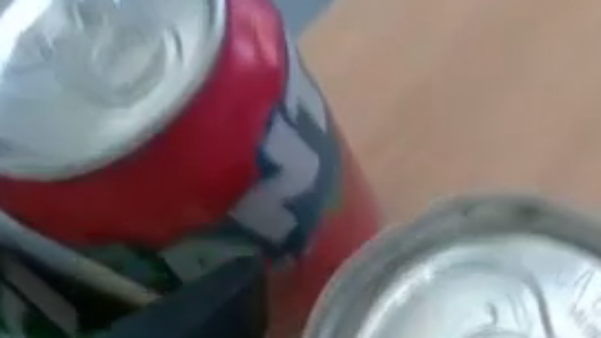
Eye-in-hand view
In this photo, does the point at (63, 7) lie less than 0.062 m from the point the shot was taken from? -> no
Figure out the depth difference between the point at (339, 107) and the closer point at (136, 127)
Answer in a sentence. -> Taking the point at (136, 127) as the reference, the point at (339, 107) is farther away by 0.135 m.
Let me know the depth of the point at (87, 152). Answer in a sentence. -> The distance between the lens and the point at (87, 152) is 0.126 m.
